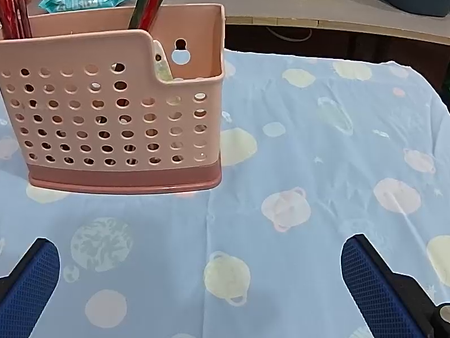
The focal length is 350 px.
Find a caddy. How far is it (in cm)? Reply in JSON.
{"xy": [109, 109], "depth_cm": 25.3}
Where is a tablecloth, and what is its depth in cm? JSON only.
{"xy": [341, 160], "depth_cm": 32.6}
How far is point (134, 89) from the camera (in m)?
0.24
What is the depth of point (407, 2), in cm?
60.7
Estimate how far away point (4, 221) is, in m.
0.28
